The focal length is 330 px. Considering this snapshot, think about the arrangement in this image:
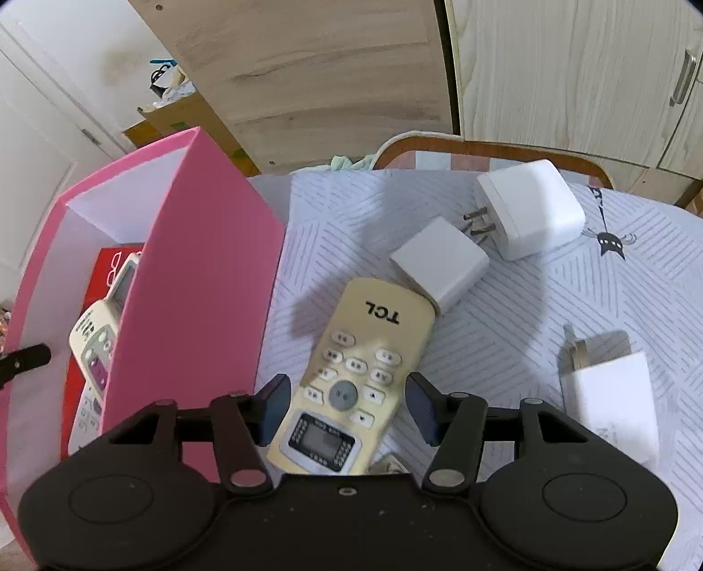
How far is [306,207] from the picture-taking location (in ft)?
0.829

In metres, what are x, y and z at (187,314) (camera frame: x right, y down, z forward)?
(-0.077, 0.013, 0.145)

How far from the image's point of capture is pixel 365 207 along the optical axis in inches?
9.31

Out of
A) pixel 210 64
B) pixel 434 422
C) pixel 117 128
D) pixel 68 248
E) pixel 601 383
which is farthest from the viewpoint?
pixel 117 128

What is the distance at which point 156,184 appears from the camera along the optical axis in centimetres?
20.6

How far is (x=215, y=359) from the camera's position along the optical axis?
0.164 meters

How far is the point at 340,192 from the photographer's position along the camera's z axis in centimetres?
24.9

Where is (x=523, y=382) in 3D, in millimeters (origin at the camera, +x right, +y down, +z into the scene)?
(94, 52, 160)

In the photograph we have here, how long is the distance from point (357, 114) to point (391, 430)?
0.547 m

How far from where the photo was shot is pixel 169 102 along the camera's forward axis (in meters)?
0.722

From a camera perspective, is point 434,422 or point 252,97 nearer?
point 434,422

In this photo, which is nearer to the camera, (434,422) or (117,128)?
(434,422)

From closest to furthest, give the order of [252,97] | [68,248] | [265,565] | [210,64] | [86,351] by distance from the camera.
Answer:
[265,565]
[86,351]
[68,248]
[210,64]
[252,97]

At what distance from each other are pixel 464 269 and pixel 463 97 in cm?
40.4

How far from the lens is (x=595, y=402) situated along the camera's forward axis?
0.394 ft

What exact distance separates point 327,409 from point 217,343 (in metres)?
0.069

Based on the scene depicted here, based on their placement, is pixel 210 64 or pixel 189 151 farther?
pixel 210 64

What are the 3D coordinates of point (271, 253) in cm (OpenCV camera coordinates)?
(-5.4, -2.2, 22.2)

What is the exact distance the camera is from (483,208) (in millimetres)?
190

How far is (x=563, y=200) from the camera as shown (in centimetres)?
16.5

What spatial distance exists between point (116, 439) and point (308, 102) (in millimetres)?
613

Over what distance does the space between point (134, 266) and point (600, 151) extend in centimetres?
67.3

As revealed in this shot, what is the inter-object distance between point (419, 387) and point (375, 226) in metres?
0.139
